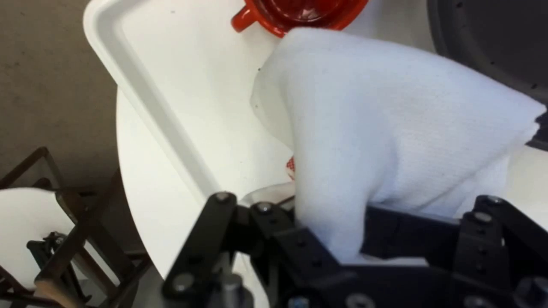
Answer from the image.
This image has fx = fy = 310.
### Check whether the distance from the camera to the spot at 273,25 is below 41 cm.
yes

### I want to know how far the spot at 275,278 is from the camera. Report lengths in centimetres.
about 10.5 cm

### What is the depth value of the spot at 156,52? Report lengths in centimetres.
about 32.1 cm

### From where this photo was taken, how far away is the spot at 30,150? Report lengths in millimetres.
about 1357 mm

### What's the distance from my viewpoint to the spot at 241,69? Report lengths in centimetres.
about 31.9 cm

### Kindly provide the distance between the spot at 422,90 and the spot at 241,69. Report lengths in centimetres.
about 21.2 cm

